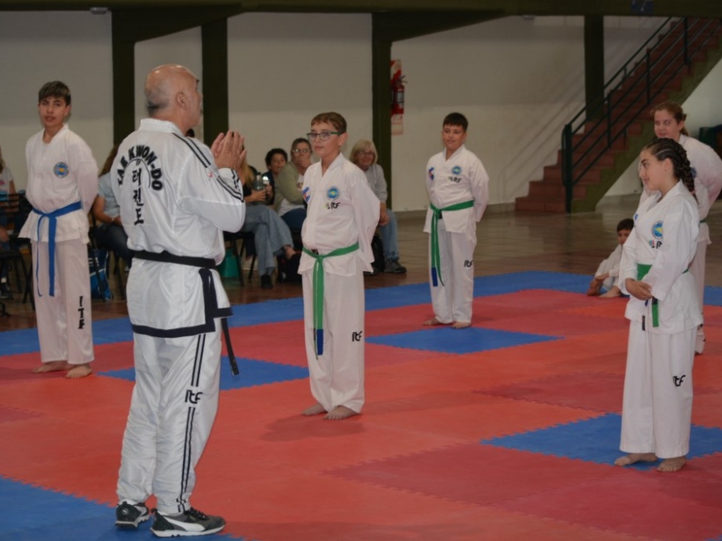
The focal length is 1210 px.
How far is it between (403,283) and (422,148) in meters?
6.92

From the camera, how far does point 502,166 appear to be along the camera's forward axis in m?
20.0

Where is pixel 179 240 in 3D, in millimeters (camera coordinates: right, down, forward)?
(-692, -113, 4638)

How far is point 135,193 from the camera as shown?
4691 mm

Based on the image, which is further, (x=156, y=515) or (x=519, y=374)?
(x=519, y=374)

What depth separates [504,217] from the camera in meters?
19.0

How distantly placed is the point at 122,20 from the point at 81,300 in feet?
26.6

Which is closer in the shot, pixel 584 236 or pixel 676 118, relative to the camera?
pixel 676 118

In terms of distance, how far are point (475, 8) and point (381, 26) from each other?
6.56 feet

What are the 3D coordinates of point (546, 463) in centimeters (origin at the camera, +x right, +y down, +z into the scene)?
(88, 92, 575)

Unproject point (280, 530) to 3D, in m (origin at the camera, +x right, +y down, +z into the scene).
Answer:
(-0.32, 1.04, 4.84)

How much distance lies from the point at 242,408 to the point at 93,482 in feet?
5.19

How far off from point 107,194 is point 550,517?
7.42 metres

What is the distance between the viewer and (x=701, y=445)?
19.9 ft

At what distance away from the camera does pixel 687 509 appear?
503 cm

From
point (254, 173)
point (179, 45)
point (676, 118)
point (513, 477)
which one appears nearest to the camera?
point (513, 477)

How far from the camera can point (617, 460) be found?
575 cm

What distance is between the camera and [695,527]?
4796 millimetres

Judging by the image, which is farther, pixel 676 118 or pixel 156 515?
pixel 676 118

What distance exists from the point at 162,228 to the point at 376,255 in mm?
8341

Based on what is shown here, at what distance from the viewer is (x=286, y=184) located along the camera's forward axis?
1260 cm

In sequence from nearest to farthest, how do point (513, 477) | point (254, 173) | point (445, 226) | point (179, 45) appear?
point (513, 477) < point (445, 226) < point (254, 173) < point (179, 45)

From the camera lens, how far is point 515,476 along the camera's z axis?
18.2 feet
